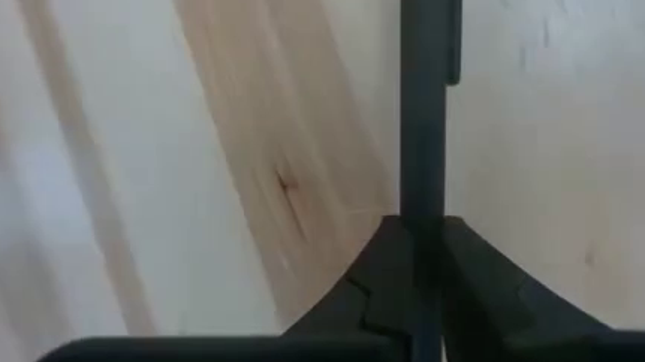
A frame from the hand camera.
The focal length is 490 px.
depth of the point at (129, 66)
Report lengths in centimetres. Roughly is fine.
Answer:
13 cm
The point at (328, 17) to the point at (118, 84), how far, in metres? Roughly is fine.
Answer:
0.06 m
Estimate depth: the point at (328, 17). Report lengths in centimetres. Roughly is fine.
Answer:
12 cm
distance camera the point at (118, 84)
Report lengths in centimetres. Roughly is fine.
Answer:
13 cm
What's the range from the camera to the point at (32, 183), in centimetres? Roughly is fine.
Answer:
14 cm
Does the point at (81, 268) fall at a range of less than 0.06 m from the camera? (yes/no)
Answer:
no
